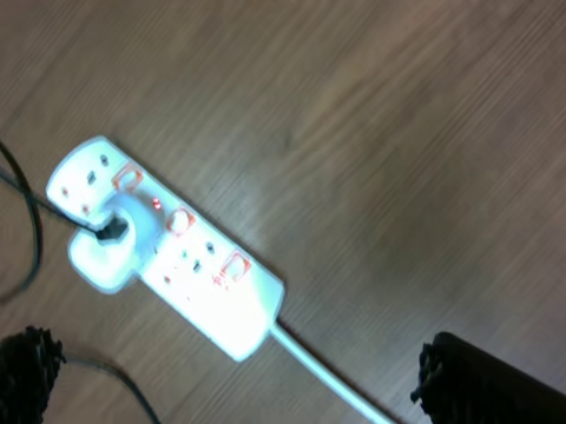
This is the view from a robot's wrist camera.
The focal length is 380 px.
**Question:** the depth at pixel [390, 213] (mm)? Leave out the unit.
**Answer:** 301

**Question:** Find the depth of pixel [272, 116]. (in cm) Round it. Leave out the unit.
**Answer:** 30

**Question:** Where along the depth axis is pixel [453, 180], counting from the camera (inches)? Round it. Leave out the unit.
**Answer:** 12

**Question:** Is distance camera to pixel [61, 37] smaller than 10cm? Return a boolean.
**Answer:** False

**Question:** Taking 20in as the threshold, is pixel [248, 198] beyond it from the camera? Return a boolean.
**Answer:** False

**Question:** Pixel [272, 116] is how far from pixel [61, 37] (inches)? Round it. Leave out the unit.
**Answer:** 8

